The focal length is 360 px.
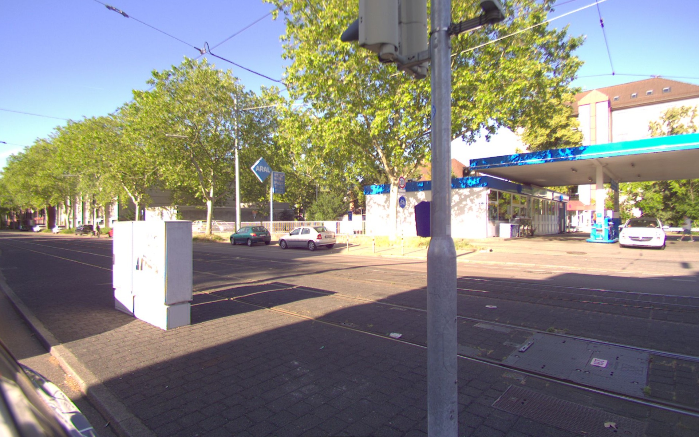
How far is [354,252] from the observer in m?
20.0

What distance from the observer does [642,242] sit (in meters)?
17.1

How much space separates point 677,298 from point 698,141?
15089 mm

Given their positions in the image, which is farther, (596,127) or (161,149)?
(596,127)

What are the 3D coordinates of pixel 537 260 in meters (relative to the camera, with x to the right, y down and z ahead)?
(7.61, 1.66, 14.25)

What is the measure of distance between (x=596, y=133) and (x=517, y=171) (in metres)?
34.5

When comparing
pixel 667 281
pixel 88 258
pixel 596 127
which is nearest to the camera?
pixel 667 281

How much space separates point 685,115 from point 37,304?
58.2 metres

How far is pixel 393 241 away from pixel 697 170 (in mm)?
21657

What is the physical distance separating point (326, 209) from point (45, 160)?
59.3m

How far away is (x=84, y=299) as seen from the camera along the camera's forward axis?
265 inches

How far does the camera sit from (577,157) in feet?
63.5

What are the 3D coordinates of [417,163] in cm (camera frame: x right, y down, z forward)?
(411, -296, 2044)

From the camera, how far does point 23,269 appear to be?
11945 millimetres

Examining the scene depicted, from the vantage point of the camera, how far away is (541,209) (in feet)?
110

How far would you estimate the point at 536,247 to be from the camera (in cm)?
1810

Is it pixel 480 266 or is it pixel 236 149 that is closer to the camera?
pixel 480 266

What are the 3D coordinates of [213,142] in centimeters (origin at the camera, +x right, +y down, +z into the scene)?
(-1194, -662, 3318)

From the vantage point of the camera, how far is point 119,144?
124ft

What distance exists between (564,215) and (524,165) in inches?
958

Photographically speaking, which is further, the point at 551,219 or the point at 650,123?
the point at 650,123

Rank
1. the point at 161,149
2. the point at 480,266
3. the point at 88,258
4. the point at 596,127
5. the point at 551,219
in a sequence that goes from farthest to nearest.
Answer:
the point at 596,127
the point at 551,219
the point at 161,149
the point at 88,258
the point at 480,266

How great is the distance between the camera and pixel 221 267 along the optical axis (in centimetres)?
1138
